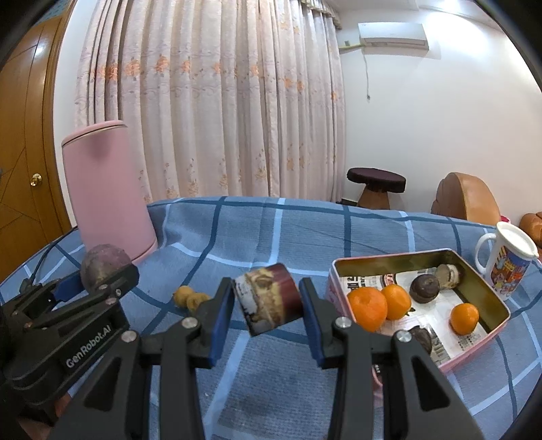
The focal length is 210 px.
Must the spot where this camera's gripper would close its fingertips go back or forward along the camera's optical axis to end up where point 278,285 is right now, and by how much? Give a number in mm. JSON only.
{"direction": "back", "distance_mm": 30}

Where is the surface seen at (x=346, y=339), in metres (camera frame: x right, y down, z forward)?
(0.032, 0.041, 0.068)

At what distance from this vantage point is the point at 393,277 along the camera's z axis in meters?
0.231

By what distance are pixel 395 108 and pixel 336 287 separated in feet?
8.246

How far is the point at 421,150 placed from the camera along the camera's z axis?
1690 millimetres

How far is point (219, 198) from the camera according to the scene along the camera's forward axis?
1.195ft

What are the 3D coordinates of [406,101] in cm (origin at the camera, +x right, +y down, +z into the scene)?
(157.1, -145.1, 154.8)

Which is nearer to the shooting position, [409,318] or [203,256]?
[409,318]

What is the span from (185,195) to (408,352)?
3.933 feet

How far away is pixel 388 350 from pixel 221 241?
11.55 inches

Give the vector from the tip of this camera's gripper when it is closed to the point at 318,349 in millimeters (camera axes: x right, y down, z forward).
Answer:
(20, 9, -59)

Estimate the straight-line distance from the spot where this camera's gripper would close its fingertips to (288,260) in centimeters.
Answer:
16.4

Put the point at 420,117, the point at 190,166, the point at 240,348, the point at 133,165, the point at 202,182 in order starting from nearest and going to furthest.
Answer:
the point at 240,348
the point at 133,165
the point at 190,166
the point at 202,182
the point at 420,117

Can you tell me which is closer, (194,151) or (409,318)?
(409,318)

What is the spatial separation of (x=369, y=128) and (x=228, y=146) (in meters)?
1.803

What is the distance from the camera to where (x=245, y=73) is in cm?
106.4

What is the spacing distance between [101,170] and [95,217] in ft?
0.230

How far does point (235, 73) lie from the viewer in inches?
40.59

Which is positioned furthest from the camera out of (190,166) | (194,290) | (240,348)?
(190,166)

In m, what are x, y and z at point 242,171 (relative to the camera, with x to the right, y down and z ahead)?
(-0.153, -0.417, 1.380)

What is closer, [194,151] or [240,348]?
[240,348]

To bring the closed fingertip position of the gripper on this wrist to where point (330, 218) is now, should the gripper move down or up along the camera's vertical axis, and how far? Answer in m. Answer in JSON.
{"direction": "up", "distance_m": 0.057}

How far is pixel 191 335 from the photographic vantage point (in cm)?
7.2

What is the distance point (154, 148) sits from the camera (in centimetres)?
87.9

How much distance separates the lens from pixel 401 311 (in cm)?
16.6

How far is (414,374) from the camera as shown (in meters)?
0.044

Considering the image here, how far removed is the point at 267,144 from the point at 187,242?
1264 mm
